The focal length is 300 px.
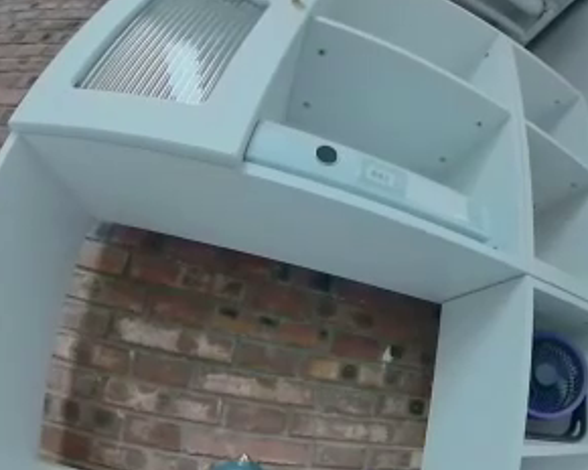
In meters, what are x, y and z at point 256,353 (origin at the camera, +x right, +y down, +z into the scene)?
(-0.080, 0.226, 0.581)

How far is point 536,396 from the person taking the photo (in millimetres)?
345

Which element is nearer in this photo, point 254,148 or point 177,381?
point 254,148

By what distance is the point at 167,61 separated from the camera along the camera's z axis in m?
0.404

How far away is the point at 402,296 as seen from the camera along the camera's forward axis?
66.4 centimetres

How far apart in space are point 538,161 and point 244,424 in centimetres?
82.8

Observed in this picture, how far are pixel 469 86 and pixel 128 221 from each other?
2.154 feet

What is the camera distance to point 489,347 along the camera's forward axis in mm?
386

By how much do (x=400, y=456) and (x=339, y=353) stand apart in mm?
275

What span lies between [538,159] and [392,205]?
457mm

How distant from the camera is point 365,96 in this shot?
0.594 m

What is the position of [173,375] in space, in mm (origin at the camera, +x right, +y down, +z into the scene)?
(-239, 251, 547)

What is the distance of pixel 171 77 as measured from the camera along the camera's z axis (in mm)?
393

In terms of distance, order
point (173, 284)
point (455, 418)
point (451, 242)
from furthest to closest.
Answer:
point (173, 284) > point (455, 418) > point (451, 242)

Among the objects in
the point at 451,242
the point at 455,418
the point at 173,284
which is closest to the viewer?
the point at 451,242

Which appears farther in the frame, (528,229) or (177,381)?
(177,381)

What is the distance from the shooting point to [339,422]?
540 millimetres

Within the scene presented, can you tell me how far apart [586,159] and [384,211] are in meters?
0.660

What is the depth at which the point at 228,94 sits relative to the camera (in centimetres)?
37.6

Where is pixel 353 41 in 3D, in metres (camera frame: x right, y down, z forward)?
(0.084, -0.334, 0.506)

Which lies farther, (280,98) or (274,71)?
(280,98)

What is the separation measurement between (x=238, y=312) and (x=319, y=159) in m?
0.365

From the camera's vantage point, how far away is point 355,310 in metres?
0.638
